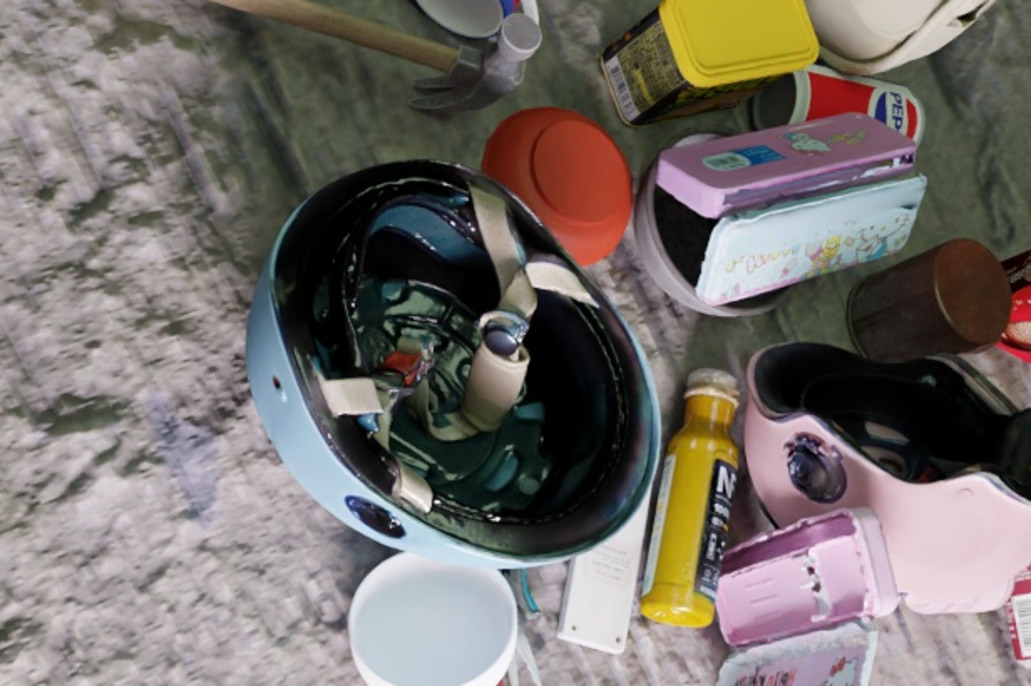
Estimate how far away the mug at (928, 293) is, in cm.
125.2
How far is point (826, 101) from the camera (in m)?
1.21
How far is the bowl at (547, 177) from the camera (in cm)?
110.8
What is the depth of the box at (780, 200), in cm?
113.4
